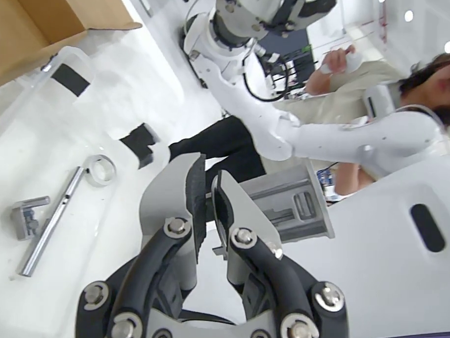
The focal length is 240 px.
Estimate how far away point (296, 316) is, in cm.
6.2
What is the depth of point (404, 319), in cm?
27.1
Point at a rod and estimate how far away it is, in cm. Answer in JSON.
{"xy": [31, 263], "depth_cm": 25.4}
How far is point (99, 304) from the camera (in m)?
0.07
